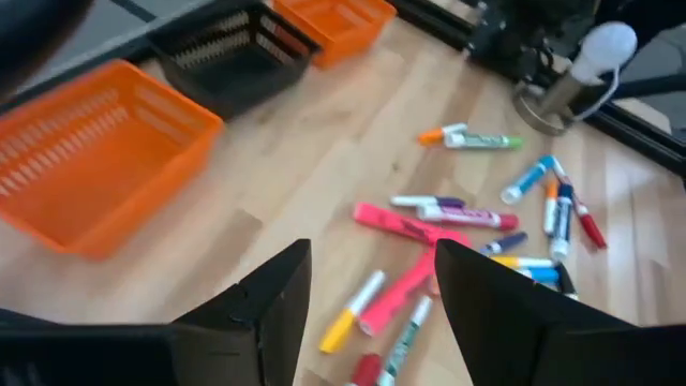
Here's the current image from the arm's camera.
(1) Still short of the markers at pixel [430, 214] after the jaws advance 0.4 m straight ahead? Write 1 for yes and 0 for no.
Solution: 0
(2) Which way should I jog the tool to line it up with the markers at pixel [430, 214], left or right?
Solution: That's right.
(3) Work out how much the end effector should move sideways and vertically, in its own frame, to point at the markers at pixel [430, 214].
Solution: Shift 0.078 m right and 0.087 m down.
